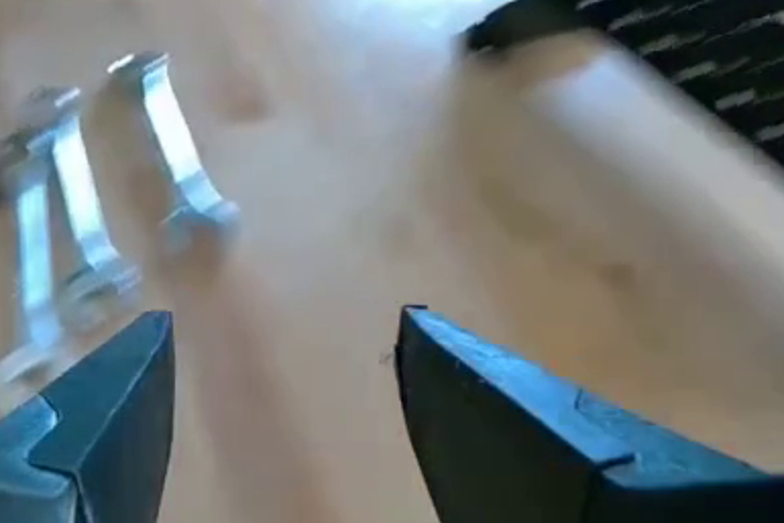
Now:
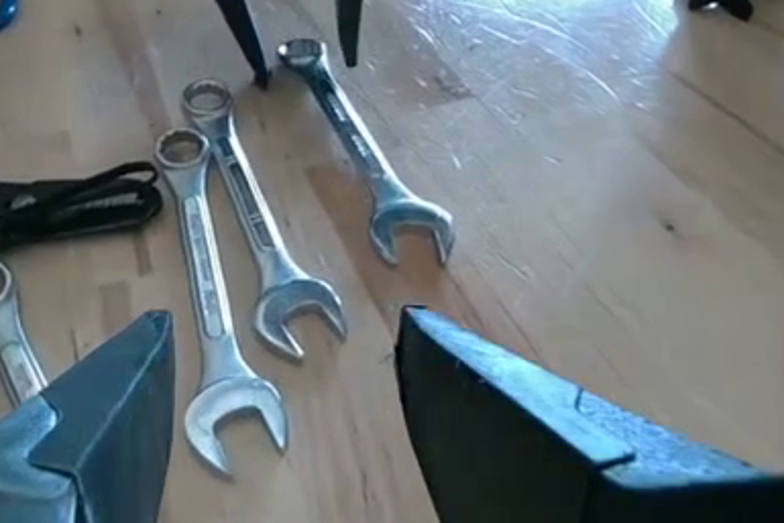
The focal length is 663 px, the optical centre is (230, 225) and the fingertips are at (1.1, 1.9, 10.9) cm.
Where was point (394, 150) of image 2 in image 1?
[201, 160]
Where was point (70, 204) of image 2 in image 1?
out of view
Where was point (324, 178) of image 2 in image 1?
[137, 180]
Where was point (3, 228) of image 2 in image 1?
out of view
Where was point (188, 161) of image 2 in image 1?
[28, 157]
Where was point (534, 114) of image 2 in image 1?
[321, 137]
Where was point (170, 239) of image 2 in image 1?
[1, 225]
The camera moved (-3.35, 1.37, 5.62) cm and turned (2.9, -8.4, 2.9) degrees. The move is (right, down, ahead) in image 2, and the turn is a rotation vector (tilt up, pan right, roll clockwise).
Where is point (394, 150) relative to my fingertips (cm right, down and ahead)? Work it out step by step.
Same point in image 1: (201, 160)
Lens distortion: small
Without the rotation = (201, 160) rotated by (-2.9, 8.4, -2.9) degrees = (296, 193)
Disparity in x = 296 - 394 = -98 px
Pixels from centre = 296 - 230 = 66 px
Depth = (focal length * move right - pixels from centre * move ahead) / disparity = (663 * (-3.35) - 66 * 5.62) / (-98) = (-2221.05 - 370.92) / (-98) = -2591.97 / (-98) = 26.4 cm
Right of the camera = (x - centre x) * depth / focal length = (394 - 230) * 26.4 / 663 = 6.5 cm
Down from the camera = (y - centre y) * depth / focal length = (150 - 225) * 26.4 / 663 = -3.0 cm
Offset = (right, down, depth) - fingertips = (6.5, -3.0, 26.4) - (1.1, 1.9, 10.9) = (5.4, -4.9, 15.5) cm
Between the fingers? no
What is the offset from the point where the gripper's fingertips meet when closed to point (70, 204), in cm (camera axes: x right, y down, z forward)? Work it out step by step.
Same point in image 1: out of view, so can't triangulate
Depth ~ 24.3 cm
Right of the camera = (x - centre x) * depth / focal length = (70 - 230) * 24.3 / 663 = -5.9 cm
Down from the camera = (y - centre y) * depth / focal length = (204 - 225) * 24.3 / 663 = -0.8 cm
Offset = (right, down, depth) - fingertips = (-5.9, -0.8, 24.3) - (1.1, 1.9, 10.9) = (-7.0, -2.7, 13.4) cm
Between the fingers? no
